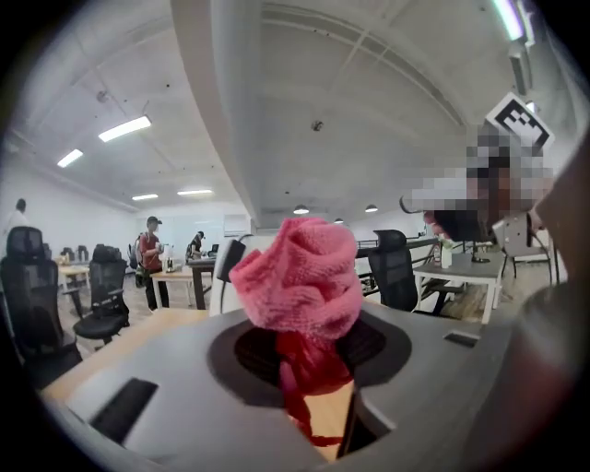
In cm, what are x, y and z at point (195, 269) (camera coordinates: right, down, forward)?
(-72.7, 25.6, 77.6)

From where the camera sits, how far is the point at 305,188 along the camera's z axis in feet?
17.22

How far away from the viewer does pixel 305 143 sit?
9.847 ft

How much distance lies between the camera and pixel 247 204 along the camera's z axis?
10.863ft

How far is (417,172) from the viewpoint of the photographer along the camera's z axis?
3863 millimetres

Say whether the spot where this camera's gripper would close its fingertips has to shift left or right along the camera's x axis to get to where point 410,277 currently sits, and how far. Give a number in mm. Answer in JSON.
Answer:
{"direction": "right", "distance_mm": 826}

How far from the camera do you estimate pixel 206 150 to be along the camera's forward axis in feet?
9.51

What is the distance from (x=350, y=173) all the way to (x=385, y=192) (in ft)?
6.74

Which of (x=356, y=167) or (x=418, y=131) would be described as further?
(x=356, y=167)

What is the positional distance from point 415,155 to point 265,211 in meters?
6.78

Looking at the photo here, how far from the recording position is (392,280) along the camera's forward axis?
2.761ft

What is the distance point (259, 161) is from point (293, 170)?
1.06 metres

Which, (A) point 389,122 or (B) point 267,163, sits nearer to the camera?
(A) point 389,122

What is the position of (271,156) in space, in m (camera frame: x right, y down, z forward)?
(-0.874, -2.000, 3.371)

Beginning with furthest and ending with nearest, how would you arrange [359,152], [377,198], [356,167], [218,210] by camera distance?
[377,198] → [218,210] → [356,167] → [359,152]

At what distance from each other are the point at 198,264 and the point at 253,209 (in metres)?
3.27

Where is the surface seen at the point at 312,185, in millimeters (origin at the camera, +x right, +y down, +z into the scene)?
(320, -1725, 5070)

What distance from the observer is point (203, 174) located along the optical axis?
3870 mm

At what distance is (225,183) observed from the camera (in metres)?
4.64

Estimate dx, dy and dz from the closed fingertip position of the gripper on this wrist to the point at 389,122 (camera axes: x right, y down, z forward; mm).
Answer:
(1807, -2398, 2122)

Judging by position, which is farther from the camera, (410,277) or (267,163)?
(267,163)

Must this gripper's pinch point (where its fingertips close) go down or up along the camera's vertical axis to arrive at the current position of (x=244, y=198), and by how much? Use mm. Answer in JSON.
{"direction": "up", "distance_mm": 780}

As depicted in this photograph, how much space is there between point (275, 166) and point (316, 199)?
2749 mm

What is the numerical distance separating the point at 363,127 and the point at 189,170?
507.0 cm

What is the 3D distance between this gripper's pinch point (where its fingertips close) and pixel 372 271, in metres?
0.87

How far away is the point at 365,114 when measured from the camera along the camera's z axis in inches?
84.40

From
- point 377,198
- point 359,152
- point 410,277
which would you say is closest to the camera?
point 410,277
